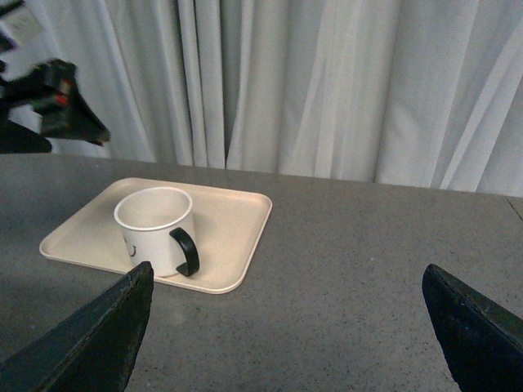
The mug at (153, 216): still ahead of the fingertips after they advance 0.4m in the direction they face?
Nope.
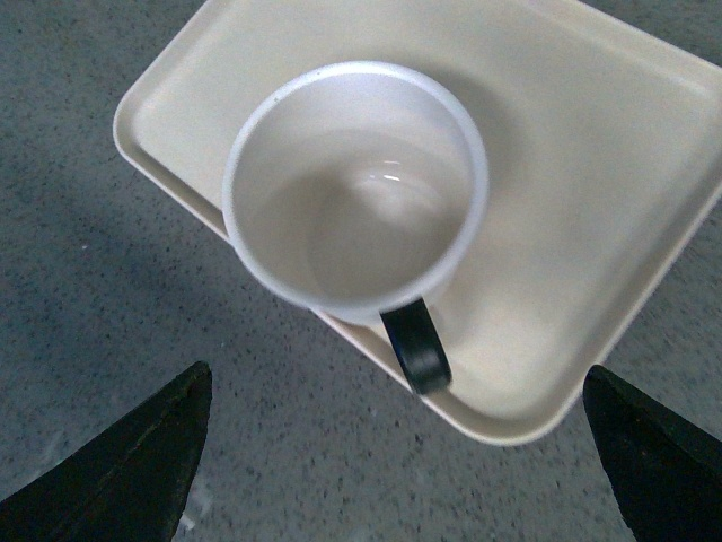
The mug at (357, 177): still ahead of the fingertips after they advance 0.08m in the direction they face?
Yep.
